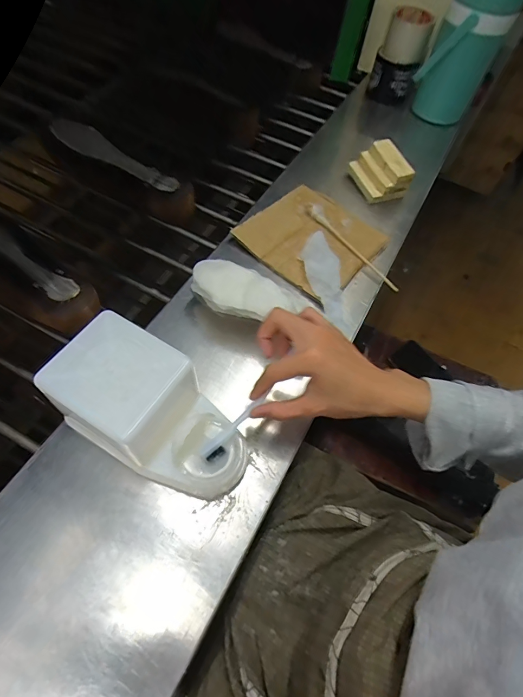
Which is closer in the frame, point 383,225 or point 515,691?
point 515,691

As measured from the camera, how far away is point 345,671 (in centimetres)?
31.9

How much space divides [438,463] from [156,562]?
0.283m

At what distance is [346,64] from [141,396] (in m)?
0.909

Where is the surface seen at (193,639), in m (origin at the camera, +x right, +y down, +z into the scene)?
(-0.059, 0.252, 0.322)

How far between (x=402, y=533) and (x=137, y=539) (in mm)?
282

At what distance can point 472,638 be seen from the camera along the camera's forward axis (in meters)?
0.226

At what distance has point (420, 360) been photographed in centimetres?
75.1

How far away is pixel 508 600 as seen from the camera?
0.215 m

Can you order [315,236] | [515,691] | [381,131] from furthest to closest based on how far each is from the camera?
[381,131], [315,236], [515,691]

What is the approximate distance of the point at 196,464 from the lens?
37.1 cm

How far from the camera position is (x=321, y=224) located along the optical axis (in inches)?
23.12

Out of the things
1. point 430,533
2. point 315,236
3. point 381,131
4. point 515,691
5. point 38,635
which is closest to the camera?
point 515,691

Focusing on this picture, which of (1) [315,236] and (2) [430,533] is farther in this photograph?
(1) [315,236]

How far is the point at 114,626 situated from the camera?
32.1 cm

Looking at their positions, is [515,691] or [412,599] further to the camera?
[412,599]

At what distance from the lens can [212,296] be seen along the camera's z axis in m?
0.450

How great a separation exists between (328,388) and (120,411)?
0.182 meters

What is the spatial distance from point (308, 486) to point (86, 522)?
0.253m

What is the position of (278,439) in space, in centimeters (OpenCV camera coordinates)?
(1.9, 10.4, 42.6)

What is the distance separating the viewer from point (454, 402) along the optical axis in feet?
1.107

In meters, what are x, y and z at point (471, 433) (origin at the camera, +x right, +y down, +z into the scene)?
(0.185, 0.075, 0.333)

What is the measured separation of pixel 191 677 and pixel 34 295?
50.5 cm
